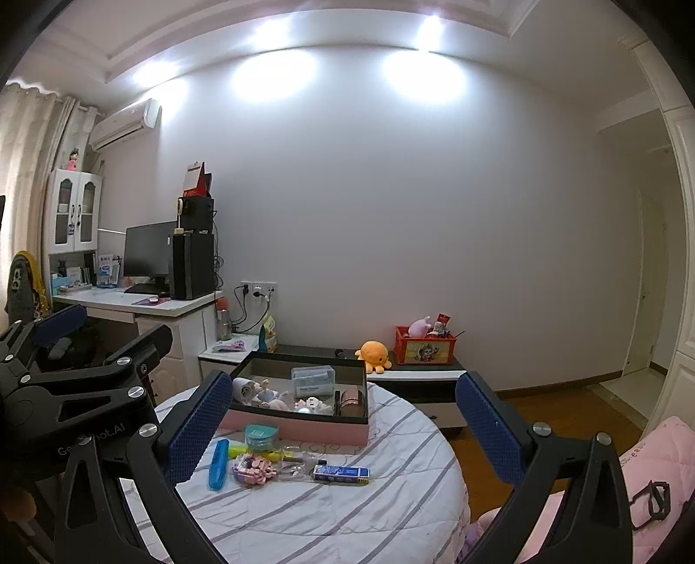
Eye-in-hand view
### Could you figure out which of the surface at (534, 322) and the surface at (356, 77) is farther away?
That would be the surface at (534, 322).

### Distance from camera to the surface at (554, 234): does it exceed 3 ft? Return a boolean.
True

### What distance separates the surface at (411, 271) from the camera?
Somewhere near 5.1 ft.

### How far is the surface at (388, 105) from me, looking through this camera?
Depth: 4.5 ft.

